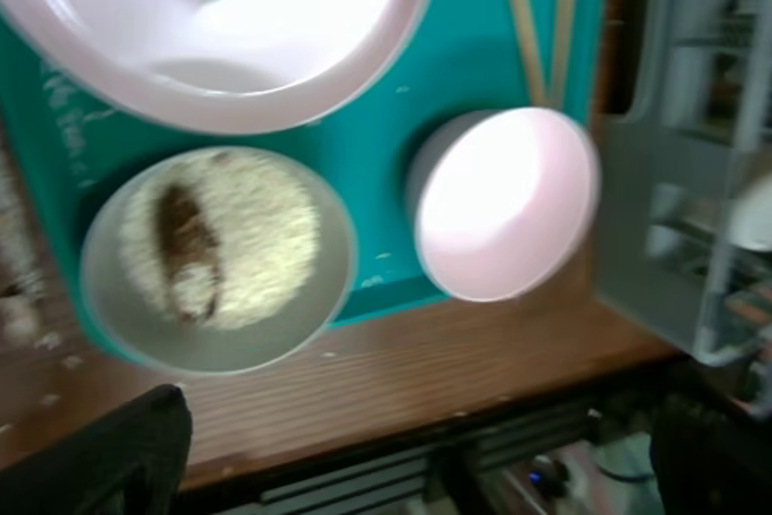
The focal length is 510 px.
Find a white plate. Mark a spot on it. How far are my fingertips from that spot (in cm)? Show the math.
Where the fingertips would meet: pixel (418, 414), depth ≈ 9.5 cm
White plate: pixel (243, 63), depth ≈ 24.6 cm
Forward = object depth - fingertip depth = 24.6 - 9.5 = 15.1 cm
Right of the fingertips ≈ -8.6 cm
Down from the fingertips ≈ -11.5 cm
Straight-line distance = sqrt(forward^2 + right^2 + down^2) = sqrt(15.1^2 + (-8.6)^2 + (-11.5)^2) = 20.8 cm
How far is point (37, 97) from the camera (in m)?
0.22
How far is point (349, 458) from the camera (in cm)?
37.6
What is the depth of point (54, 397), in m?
0.28
